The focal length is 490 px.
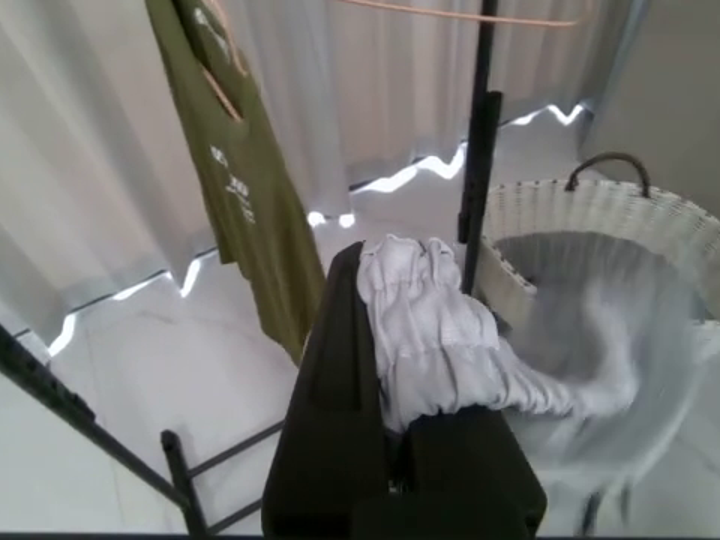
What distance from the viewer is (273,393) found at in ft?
4.004

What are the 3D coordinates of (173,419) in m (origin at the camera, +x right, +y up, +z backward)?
(-0.470, -0.376, -1.190)

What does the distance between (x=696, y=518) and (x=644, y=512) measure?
0.314 ft

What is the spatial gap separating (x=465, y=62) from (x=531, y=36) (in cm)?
27.3

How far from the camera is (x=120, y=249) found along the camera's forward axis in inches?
53.75

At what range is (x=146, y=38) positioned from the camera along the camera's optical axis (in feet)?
3.495

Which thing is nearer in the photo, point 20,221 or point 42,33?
point 42,33

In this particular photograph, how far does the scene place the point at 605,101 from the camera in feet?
5.308

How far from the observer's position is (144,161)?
1.250 m

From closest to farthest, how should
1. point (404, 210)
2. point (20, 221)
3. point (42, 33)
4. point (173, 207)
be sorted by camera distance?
point (42, 33), point (20, 221), point (173, 207), point (404, 210)

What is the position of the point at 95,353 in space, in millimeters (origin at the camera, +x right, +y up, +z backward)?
(-757, -239, -1339)

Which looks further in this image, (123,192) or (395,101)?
(395,101)

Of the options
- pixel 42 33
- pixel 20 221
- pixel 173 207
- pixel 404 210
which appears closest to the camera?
pixel 42 33

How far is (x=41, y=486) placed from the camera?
3.583 feet

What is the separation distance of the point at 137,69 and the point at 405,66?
0.762 meters

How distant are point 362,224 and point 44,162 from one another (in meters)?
0.911

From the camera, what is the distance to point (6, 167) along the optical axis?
1.083 metres

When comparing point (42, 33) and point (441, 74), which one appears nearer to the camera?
point (42, 33)

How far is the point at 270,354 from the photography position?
1297 millimetres

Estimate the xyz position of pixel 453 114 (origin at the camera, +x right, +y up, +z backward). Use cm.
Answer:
(31.3, 52.3, -166.1)

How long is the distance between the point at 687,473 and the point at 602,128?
1088mm

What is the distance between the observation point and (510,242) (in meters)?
1.116

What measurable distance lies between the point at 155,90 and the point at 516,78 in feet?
3.974
